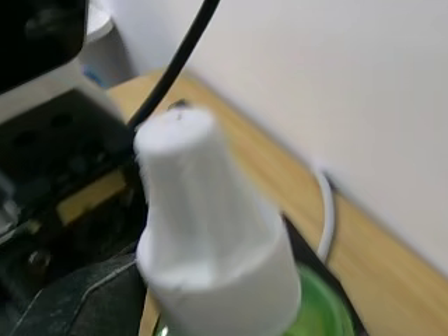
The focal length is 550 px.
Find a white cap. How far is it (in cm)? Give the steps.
Location: (217, 266)
Edge pixels: (138, 266), (269, 203)
Size in the image = √((269 − 138)² + (266 − 203)²) = 145 px
Physical size ≈ 2.4 cm
Depth = focal length × physical size / size in the image = 550 × 2.4 / 145 = 9.1 cm
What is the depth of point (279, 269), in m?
0.10
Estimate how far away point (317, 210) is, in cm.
42.8
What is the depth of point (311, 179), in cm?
45.4
